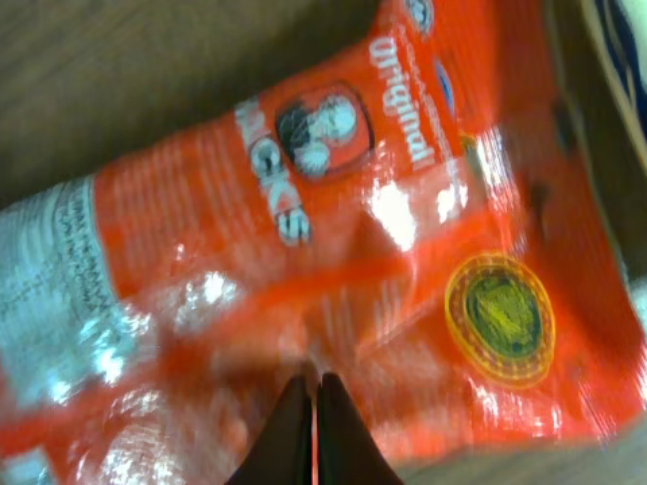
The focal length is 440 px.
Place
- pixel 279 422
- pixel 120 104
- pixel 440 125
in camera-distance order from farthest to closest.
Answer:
pixel 120 104 > pixel 440 125 > pixel 279 422

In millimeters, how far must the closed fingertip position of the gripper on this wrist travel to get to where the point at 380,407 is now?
15

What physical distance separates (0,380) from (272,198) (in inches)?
2.68

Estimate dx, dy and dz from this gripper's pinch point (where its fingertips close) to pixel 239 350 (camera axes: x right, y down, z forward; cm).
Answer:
(-1.6, -1.0, -0.1)

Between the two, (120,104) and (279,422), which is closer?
(279,422)

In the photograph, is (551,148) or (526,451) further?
(526,451)

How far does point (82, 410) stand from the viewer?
0.297 feet

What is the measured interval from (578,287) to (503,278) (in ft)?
0.063

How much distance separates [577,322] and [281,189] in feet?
0.245

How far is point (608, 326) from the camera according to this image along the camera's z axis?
10.2 centimetres

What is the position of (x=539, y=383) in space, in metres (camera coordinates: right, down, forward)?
(0.049, 0.032, 0.099)

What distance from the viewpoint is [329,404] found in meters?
0.077

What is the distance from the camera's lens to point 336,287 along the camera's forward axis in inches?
3.73

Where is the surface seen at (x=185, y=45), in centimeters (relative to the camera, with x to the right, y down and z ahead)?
(-3.7, -5.2, 11.5)

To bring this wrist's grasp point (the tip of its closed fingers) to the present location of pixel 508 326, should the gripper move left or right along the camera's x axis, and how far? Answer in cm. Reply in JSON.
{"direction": "right", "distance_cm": 4.4}

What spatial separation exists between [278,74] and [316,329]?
67mm

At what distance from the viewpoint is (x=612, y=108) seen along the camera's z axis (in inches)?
4.28

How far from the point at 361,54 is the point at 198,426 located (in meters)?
0.087

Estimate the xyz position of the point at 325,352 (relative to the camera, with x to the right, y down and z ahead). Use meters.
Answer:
(0.000, 0.024, 0.096)

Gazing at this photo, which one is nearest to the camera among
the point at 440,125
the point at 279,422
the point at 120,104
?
the point at 279,422

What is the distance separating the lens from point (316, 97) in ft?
0.294

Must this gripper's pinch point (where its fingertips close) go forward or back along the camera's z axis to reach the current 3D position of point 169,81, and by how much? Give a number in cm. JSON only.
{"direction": "forward", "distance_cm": 2.1}

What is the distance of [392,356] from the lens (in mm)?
97

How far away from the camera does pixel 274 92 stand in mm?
92

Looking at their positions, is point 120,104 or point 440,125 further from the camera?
point 120,104

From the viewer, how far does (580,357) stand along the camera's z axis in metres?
0.101
